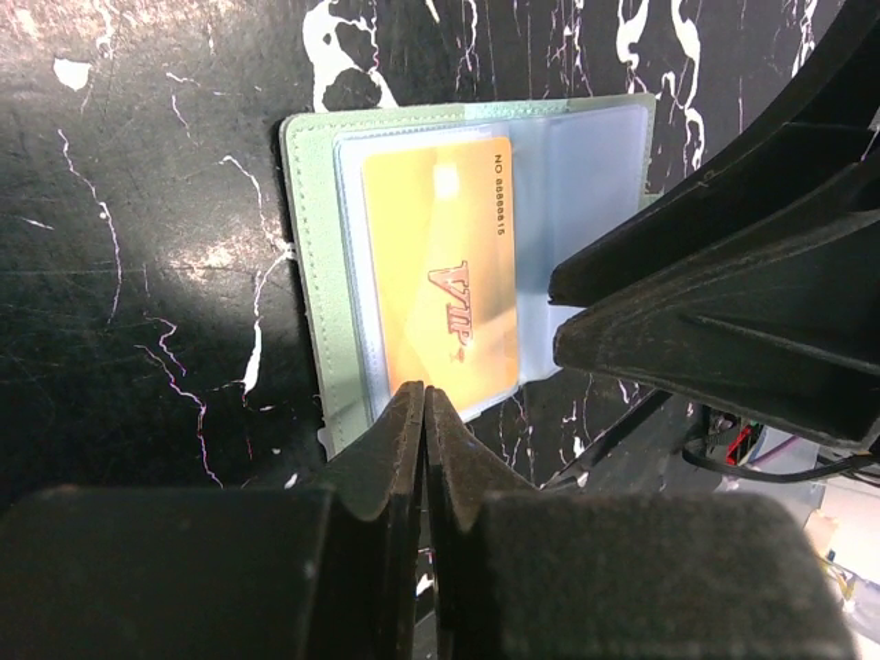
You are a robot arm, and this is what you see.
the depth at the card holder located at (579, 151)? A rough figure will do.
191 mm.

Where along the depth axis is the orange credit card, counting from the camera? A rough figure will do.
156 mm.

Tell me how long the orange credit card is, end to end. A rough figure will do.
85 mm.

